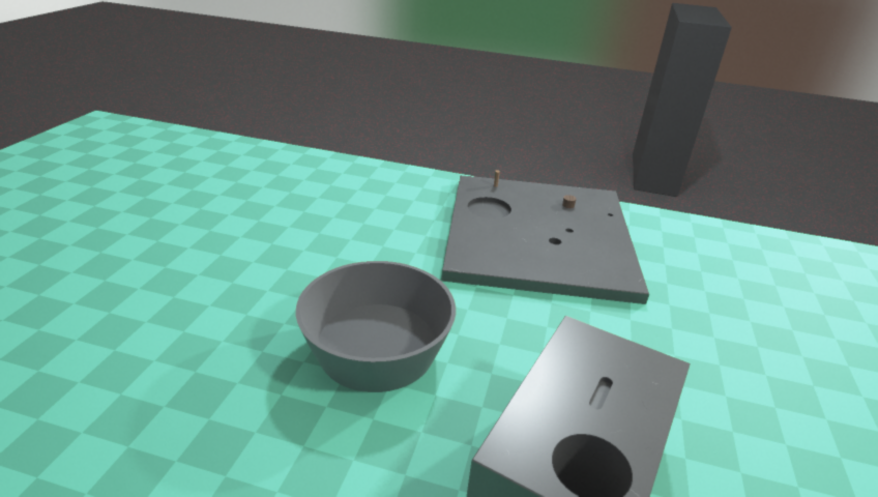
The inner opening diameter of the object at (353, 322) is 3 inches.
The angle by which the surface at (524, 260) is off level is 0°.
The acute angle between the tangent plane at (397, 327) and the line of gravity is 90°.
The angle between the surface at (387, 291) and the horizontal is 72°.
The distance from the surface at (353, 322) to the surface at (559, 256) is 7 inches.
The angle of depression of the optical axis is 33°.
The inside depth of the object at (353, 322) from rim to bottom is 1 inch.
